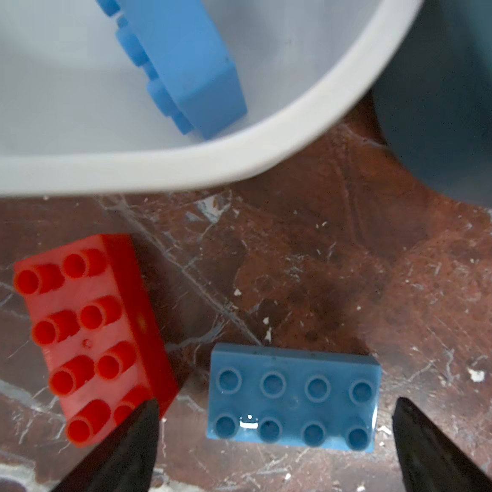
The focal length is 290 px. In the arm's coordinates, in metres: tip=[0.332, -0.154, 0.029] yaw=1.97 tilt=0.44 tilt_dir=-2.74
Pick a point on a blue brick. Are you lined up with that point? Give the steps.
Blue brick: at (293, 399)
Going straight down, the gripper lands at: (272, 403)
Gap right in the image ≈ 0.007 m
Gap up in the image ≈ 0.001 m
Image right, in the arm's axes = (cos(yaw), sin(yaw)) = (cos(1.97), sin(1.97)) = (-0.389, 0.921)
Image up, in the arm's axes = (-sin(yaw), cos(yaw)) = (-0.921, -0.389)
Move = gap right * image right + gap up * image up = 0.007 * (-0.389, 0.921) + 0.001 * (-0.921, -0.389) = (-0.004, 0.006) m
Goal = tip + move = (0.332, -0.154) + (-0.004, 0.006) = (0.328, -0.148) m
Length of the move = sqrt((-0.004)^2 + 0.006^2) = 0.007 m
Lined up (within 0.02 m)? 0.007 < 0.02, so yes
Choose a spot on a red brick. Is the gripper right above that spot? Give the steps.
Red brick: at (94, 335)
Going straight down, the gripper lands at: (272, 403)
Gap right in the image ≈ -0.060 m
Gap up in the image ≈ 0.025 m
Image right, in the arm's axes = (cos(yaw), sin(yaw)) = (cos(1.97), sin(1.97)) = (-0.389, 0.921)
Image up, in the arm's axes = (-sin(yaw), cos(yaw)) = (-0.921, -0.389)
Move = gap right * image right + gap up * image up = -0.060 * (-0.389, 0.921) + 0.025 * (-0.921, -0.389) = (0.000, -0.065) m
Goal = tip + move = (0.332, -0.154) + (0.000, -0.065) = (0.332, -0.219) m
Length of the move = sqrt(0.000^2 + (-0.065)^2) = 0.065 m
Lined up (within 0.02 m)? 0.065 >= 0.02, so no
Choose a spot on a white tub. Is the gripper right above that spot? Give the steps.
White tub: at (133, 172)
Going straight down, the gripper lands at: (272, 403)
Gap right in the image ≈ -0.023 m
Gap up in the image ≈ 0.065 m
Image right, in the arm's axes = (cos(yaw), sin(yaw)) = (cos(1.97), sin(1.97)) = (-0.389, 0.921)
Image up, in the arm's axes = (-sin(yaw), cos(yaw)) = (-0.921, -0.389)
Move = gap right * image right + gap up * image up = -0.023 * (-0.389, 0.921) + 0.065 * (-0.921, -0.389) = (-0.051, -0.046) m
Goal = tip + move = (0.332, -0.154) + (-0.051, -0.046) = (0.281, -0.200) m
Length of the move = sqrt((-0.051)^2 + (-0.046)^2) = 0.069 m
Lined up (within 0.02 m)? 0.069 >= 0.02, so no
